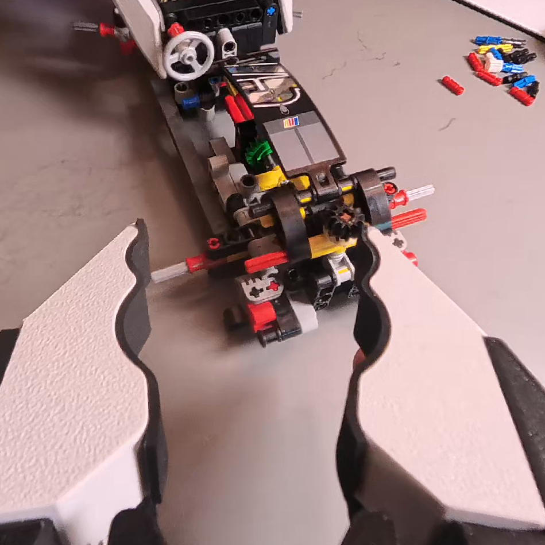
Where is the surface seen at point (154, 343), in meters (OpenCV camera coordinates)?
(-0.049, 0.030, 0.191)

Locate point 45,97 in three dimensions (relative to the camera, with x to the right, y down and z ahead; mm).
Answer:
(-131, -100, 260)

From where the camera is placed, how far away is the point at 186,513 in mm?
160

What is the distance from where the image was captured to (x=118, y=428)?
7.1cm

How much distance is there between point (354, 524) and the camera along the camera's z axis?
0.195 feet

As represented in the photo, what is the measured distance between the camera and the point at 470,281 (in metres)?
0.221

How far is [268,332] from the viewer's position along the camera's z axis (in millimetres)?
177

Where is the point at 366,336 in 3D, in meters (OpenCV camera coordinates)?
(0.022, 0.015, 0.109)

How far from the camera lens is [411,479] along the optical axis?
2.60 inches

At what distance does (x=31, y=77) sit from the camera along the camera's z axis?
26.8cm

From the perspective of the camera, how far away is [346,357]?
196 millimetres

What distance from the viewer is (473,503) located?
0.063 meters
